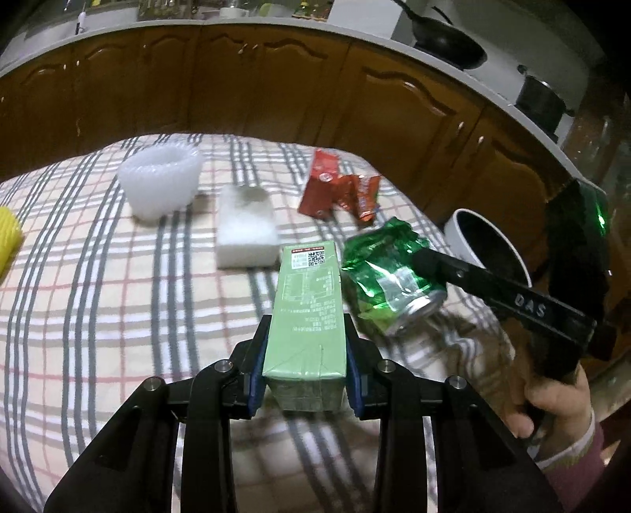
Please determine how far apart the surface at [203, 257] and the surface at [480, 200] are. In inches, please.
29.4 in
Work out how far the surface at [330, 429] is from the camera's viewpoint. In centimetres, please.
12.7 cm
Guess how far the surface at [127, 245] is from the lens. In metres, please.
0.171 m
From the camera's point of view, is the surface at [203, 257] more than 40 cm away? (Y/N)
N
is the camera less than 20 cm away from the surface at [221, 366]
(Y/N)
Y
